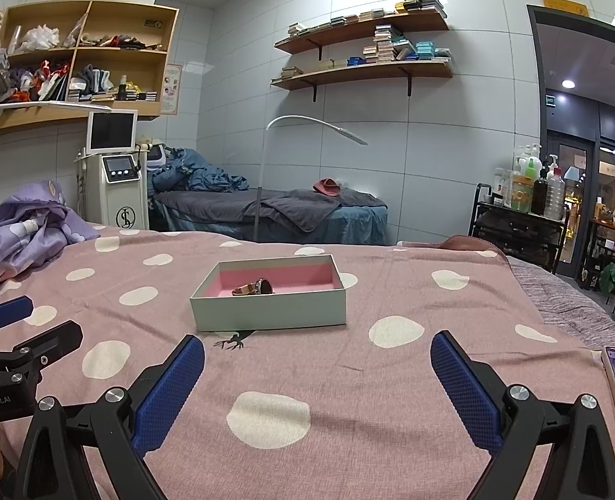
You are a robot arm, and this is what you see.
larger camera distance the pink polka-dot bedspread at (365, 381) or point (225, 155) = point (225, 155)
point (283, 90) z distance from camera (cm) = 192.9
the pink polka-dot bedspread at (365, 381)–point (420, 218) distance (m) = 1.386
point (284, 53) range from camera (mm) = 1856
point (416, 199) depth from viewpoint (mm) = 1463
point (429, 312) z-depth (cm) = 35.5
